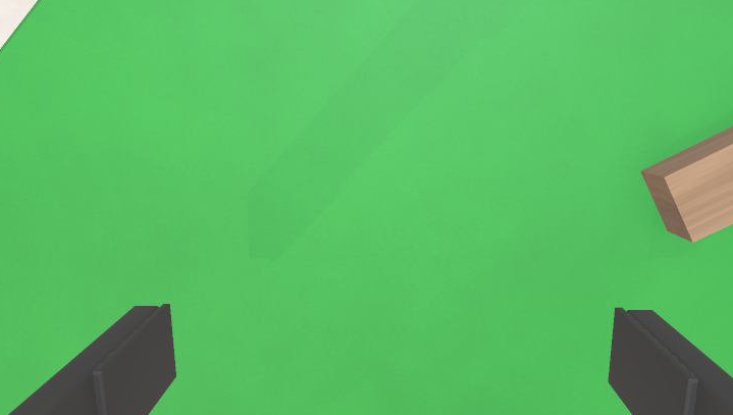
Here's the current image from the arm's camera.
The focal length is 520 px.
**Question:** Distance of the block at 728,175 from the lens? Roughly is fine.
**Answer:** Around 0.13 meters.

**Question:** At what distance from the camera does point 367,351 appear? Roughly is fine.
**Answer:** 0.16 meters.

**Question:** What is the depth value of point 437,94? Roughly is fine.
**Answer:** Roughly 0.14 meters from the viewpoint.

**Question:** Need depth of point 193,362 from the camera. Roughly is fine.
**Answer:** 0.16 meters, roughly.

**Question:** Camera distance of point 500,365? Roughly is fine.
**Answer:** Roughly 0.16 meters.

